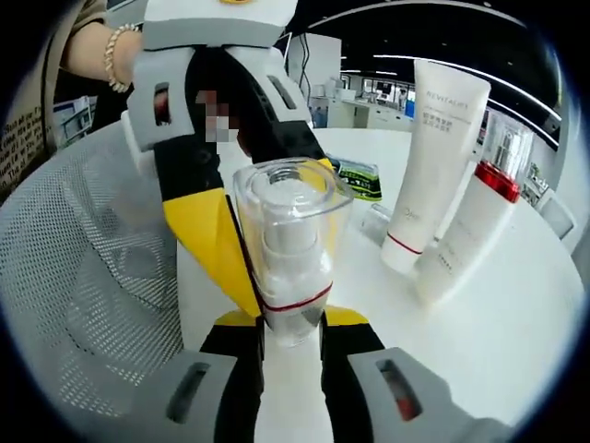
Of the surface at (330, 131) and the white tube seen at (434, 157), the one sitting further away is the surface at (330, 131).
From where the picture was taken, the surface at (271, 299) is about 2.7in away.
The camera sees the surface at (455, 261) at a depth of 4.0in.
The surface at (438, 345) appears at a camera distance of 4.0in.
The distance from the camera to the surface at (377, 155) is 17.7in.
